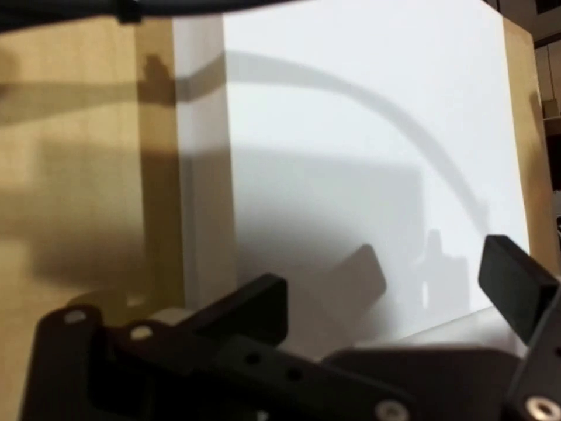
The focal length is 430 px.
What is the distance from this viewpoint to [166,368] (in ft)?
0.303

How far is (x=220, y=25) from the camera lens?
144 millimetres

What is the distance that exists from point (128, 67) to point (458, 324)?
186mm

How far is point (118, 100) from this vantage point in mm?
142

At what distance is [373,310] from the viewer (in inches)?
6.92

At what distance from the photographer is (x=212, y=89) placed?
0.475ft

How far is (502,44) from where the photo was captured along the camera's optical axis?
296 mm

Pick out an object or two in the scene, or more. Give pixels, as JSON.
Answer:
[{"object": "blurred dark cable", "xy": [46, 12]}]

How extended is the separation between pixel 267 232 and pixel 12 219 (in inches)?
2.92

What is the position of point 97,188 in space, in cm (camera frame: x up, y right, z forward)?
(0.7, -5.7, 13.5)

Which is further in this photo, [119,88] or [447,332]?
[447,332]

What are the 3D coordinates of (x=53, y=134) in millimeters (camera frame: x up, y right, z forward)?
(23, -67, 128)

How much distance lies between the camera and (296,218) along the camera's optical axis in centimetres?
15.3

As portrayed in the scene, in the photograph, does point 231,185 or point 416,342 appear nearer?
point 231,185

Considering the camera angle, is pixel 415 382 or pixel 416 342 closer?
pixel 415 382

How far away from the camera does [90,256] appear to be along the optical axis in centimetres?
13.1

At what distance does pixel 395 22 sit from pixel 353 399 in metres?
0.190

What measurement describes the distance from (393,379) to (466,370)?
0.058 feet
